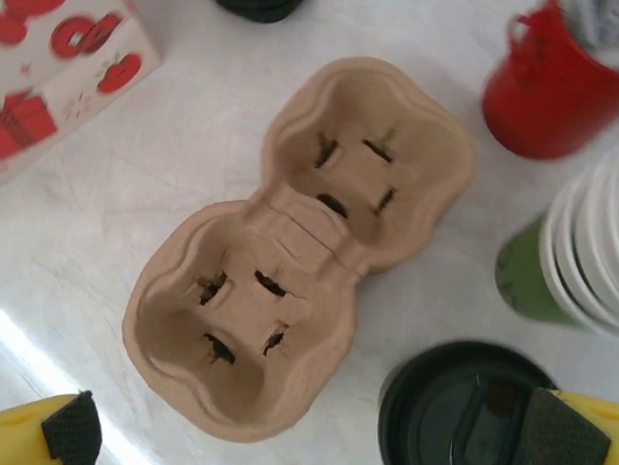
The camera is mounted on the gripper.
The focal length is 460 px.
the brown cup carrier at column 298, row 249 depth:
234 mm
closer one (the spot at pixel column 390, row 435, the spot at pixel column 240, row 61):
The spot at pixel column 390, row 435
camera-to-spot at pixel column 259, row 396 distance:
242 mm
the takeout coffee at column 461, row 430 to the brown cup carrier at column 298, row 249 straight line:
112 mm
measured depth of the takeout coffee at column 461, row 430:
196 mm
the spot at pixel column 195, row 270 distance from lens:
239 mm
